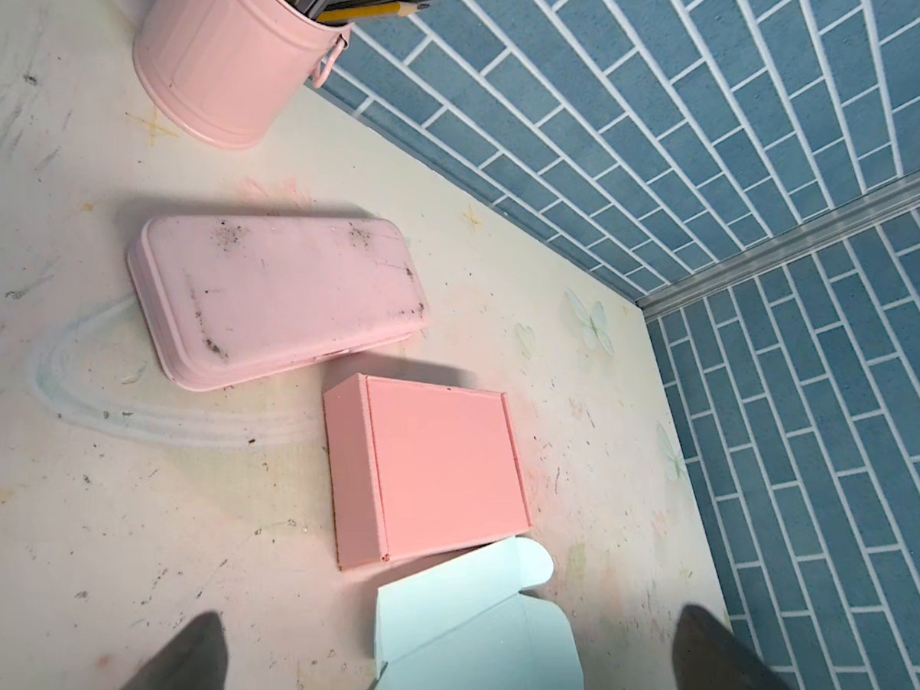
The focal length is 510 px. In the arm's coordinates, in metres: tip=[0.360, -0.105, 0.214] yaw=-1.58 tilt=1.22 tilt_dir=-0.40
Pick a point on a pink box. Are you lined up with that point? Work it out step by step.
Pink box: pixel (422, 446)
Where the gripper would land if lowered straight down: (82, 675)
Error right in the image ≈ 0.147 m
Error up in the image ≈ 0.122 m
Image right, in the arm's axes = (cos(yaw), sin(yaw)) = (cos(-1.58), sin(-1.58)) = (-0.009, -1.000)
Image up, in the arm's axes = (-sin(yaw), cos(yaw)) = (1.000, -0.009)
Move = error right × image right + error up × image up = 0.147 × (-0.009, -1.000) + 0.122 × (1.000, -0.009) = (0.121, -0.148) m
Target = tip + move = (0.360, -0.105) + (0.121, -0.148) = (0.481, -0.253) m
Distance to move = √(0.121² + (-0.148)²) = 0.191 m
Lined up (within 0.02 m)? 0.191 ≥ 0.02, so no
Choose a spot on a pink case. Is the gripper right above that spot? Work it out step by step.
Pink case: pixel (264, 296)
Where the gripper would land if lowered straight down: (82, 675)
Error right in the image ≈ 0.025 m
Error up in the image ≈ 0.177 m
Image right, in the arm's axes = (cos(yaw), sin(yaw)) = (cos(-1.58), sin(-1.58)) = (-0.009, -1.000)
Image up, in the arm's axes = (-sin(yaw), cos(yaw)) = (1.000, -0.009)
Move = error right × image right + error up × image up = 0.025 × (-0.009, -1.000) + 0.177 × (1.000, -0.009) = (0.177, -0.027) m
Target = tip + move = (0.360, -0.105) + (0.177, -0.027) = (0.537, -0.132) m
Distance to move = √(0.177² + (-0.027)²) = 0.179 m
Lined up (within 0.02 m)? 0.179 ≥ 0.02, so no
